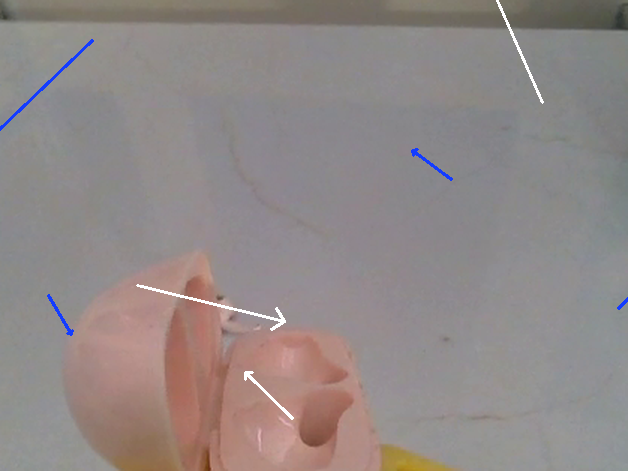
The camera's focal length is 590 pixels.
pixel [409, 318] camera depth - 12.4 inches
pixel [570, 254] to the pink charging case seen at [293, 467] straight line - 12.3 inches
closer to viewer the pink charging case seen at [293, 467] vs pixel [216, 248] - The pink charging case seen at [293, 467]
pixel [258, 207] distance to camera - 15.6 inches
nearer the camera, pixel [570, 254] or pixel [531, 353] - Pixel [531, 353]
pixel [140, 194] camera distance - 16.4 inches
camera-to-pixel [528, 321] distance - 12.2 inches
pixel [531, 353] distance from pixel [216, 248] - 7.5 inches
